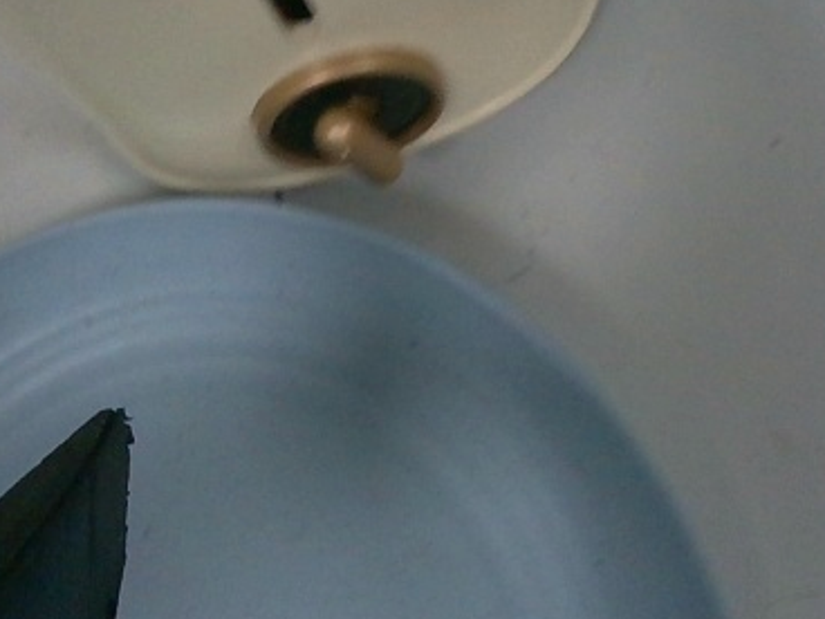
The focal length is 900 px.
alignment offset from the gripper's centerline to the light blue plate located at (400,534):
left: 0.005 m / down: 0.080 m
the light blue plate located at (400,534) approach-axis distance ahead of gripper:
0.051 m
